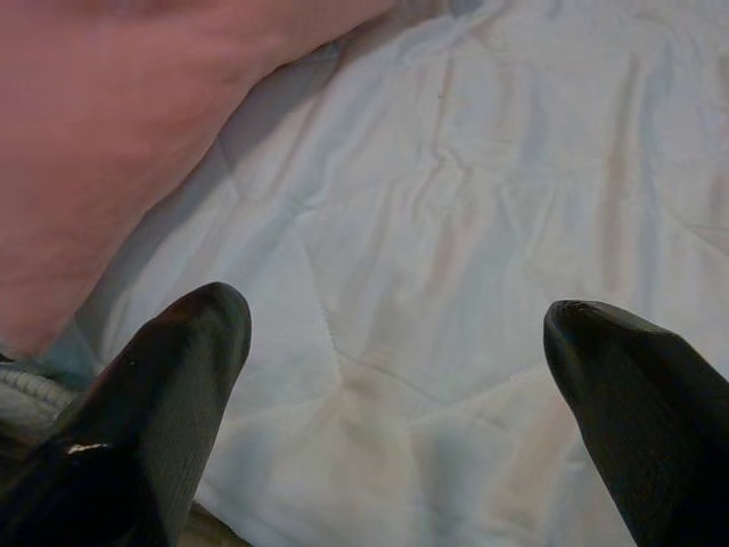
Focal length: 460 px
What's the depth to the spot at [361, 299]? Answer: 8.4 inches
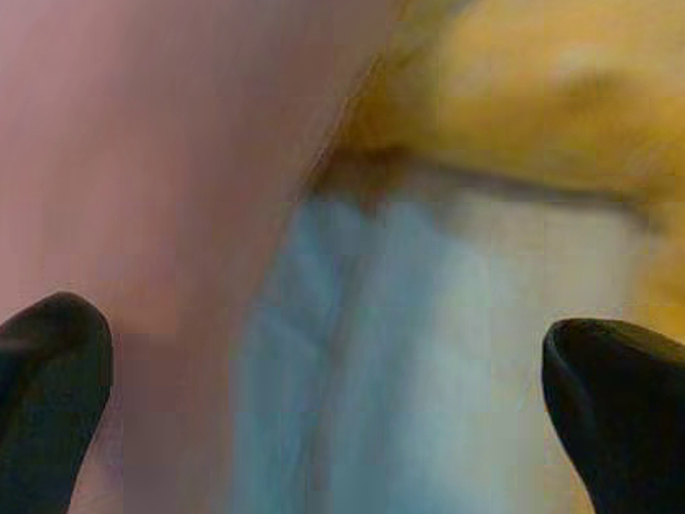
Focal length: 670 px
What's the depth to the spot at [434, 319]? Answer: 8.9 inches
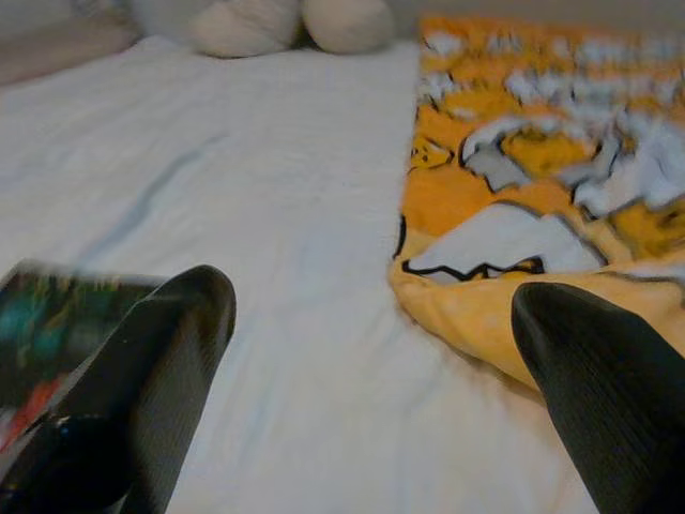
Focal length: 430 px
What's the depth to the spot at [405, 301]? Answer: 12.6 inches
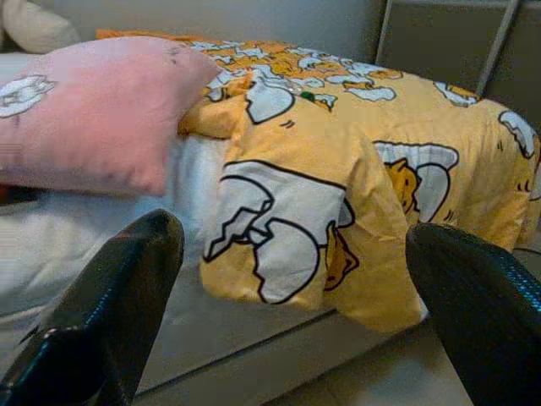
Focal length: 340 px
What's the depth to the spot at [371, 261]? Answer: 21.2 inches
